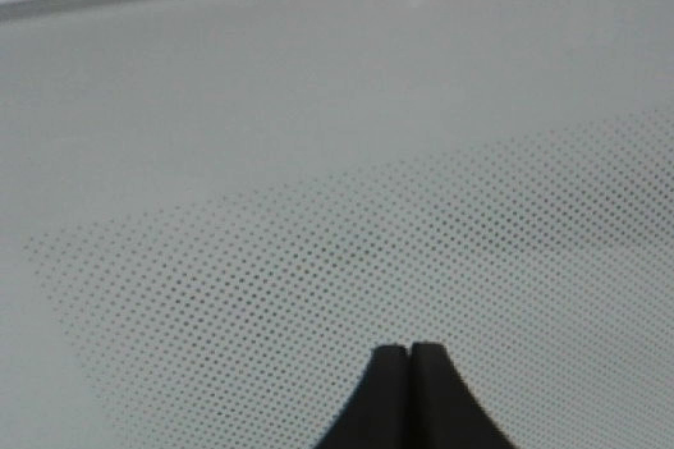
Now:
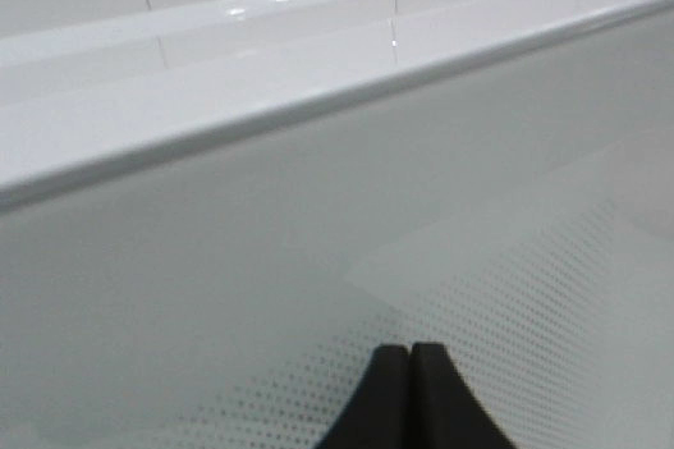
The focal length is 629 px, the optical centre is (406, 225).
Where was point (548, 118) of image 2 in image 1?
out of view
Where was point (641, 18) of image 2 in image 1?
out of view
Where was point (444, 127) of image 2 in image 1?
out of view
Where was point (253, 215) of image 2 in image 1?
out of view
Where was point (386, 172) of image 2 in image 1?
out of view
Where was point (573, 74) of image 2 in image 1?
out of view
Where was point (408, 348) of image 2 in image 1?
on the gripper
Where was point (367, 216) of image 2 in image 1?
out of view
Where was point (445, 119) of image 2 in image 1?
out of view
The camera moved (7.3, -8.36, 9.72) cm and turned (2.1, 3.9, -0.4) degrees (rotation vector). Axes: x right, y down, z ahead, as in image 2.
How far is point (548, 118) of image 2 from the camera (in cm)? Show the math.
In image 1: out of view, so can't triangulate
Depth by eye: about 13.7 cm
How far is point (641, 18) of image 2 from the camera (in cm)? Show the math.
In image 1: out of view, so can't triangulate
Depth by eye: about 14.6 cm
